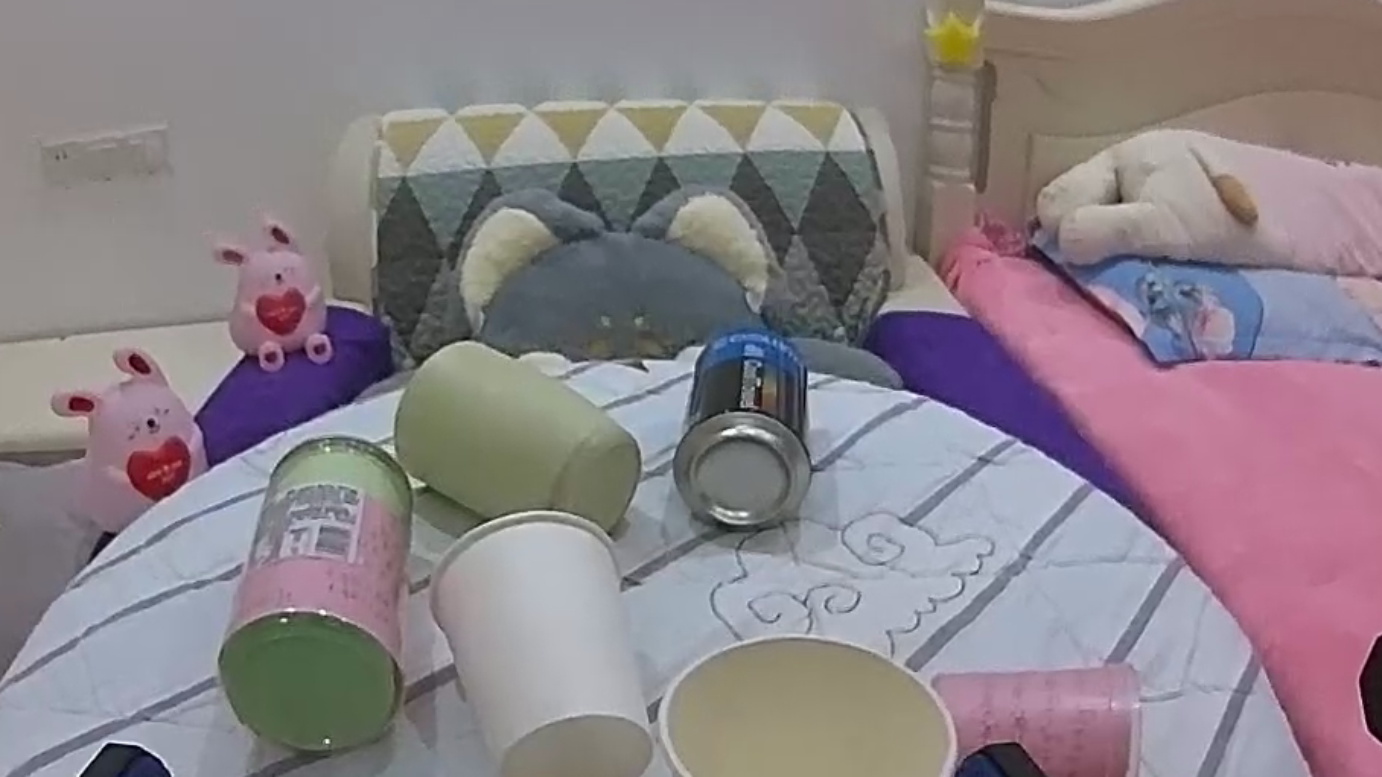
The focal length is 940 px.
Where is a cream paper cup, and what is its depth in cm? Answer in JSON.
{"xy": [808, 754], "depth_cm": 24.1}
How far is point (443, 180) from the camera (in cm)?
115.0
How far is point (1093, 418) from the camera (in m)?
0.84
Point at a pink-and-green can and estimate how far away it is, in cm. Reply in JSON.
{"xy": [311, 651], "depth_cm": 30.4}
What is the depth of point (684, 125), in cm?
116.7
